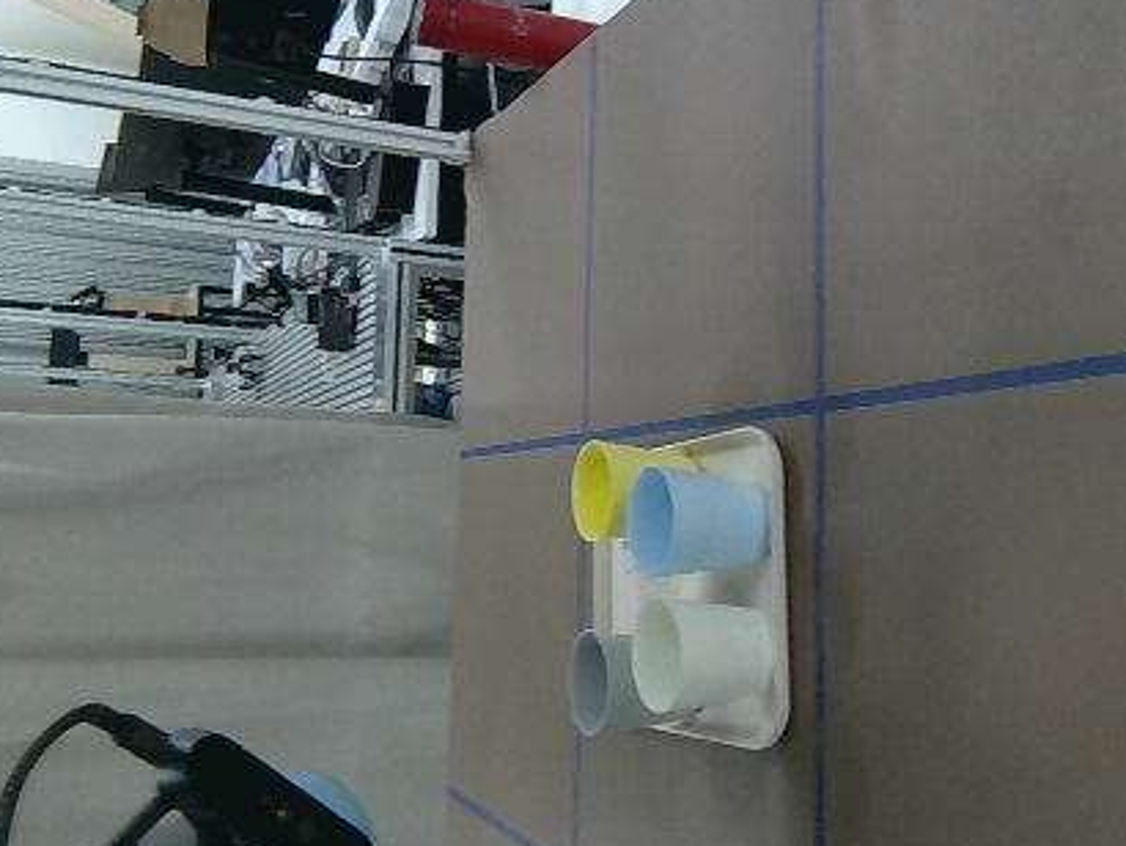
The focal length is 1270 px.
### What's the biggest dimension of the blue cup at 690,520?
4 inches

